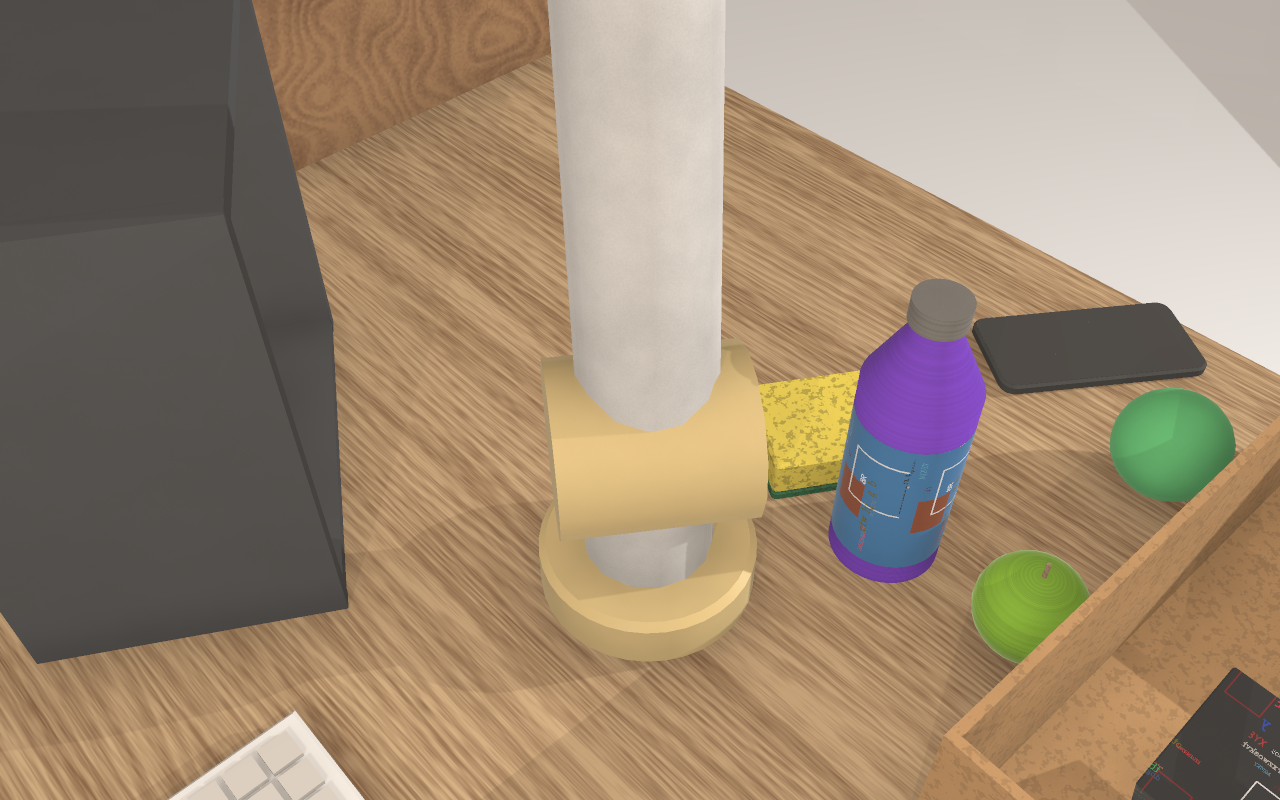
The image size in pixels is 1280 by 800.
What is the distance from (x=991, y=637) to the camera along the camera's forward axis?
1.920ft

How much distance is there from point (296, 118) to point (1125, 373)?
0.634 m

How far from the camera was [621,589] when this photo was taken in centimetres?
59.5

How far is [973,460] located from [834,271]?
0.192 m

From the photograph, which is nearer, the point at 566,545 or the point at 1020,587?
the point at 1020,587

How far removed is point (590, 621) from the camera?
58.8 centimetres

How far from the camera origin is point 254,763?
54.6 centimetres

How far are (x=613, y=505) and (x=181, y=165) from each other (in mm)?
233

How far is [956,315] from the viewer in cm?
52.3

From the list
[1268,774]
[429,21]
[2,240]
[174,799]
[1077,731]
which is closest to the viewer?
[2,240]

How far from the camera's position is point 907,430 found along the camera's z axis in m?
0.553

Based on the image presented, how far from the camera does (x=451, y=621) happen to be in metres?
0.622

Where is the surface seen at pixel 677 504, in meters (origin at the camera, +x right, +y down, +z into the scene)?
(0.017, 0.049, 0.532)

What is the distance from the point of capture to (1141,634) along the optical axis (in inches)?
24.18

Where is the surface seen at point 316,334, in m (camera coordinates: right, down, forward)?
(-0.216, -0.044, 0.764)

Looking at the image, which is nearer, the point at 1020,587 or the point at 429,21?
the point at 1020,587

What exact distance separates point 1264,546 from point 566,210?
1.497 feet
